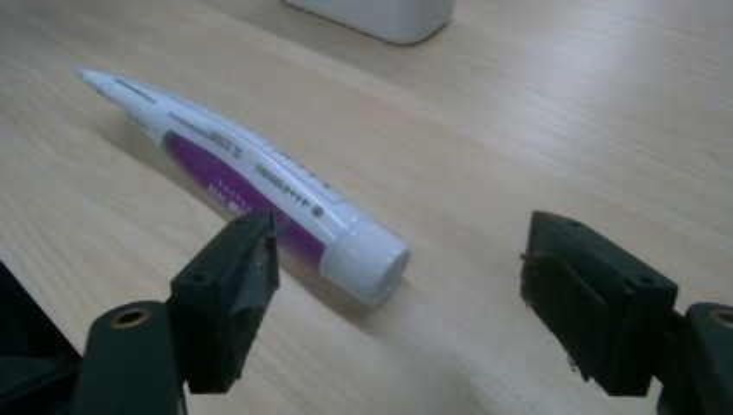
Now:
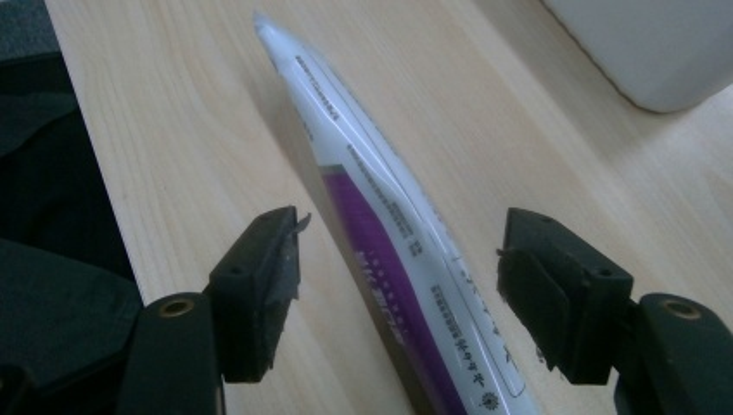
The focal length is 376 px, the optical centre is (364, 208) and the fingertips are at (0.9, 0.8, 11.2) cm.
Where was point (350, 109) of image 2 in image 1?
[164, 95]
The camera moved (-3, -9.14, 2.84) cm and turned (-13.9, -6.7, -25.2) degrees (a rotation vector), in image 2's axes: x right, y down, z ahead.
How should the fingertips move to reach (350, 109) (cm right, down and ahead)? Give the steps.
Same point in image 1: (164, 95)
Lens distortion: small
Corrected for the turn = (164, 95) rotated by (13.9, 6.7, 25.2) degrees = (286, -79)
Disparity in y = -79 - 109 = -188 px
Pixels from centre = -79 - 208 = -287 px
Depth = (focal length * move down - pixels from centre * move ahead) / disparity = (376 * (-9.14) - (-287) * 2.84) / (-188) = (-3436.64 - (-815.08)) / (-188) = -2621.56 / (-188) = 13.9 cm
Right of the camera = (x - centre x) * depth / focal length = (350 - 364) * 13.9 / 376 = -0.5 cm
Down from the camera = (y - centre y) * depth / focal length = (109 - 208) * 13.9 / 376 = -3.7 cm
Offset = (right, down, depth) - fingertips = (-0.5, -3.7, 13.9) - (0.9, 0.8, 11.2) = (-1.4, -4.5, 2.7) cm
Would the fingertips close on that exact spot? no
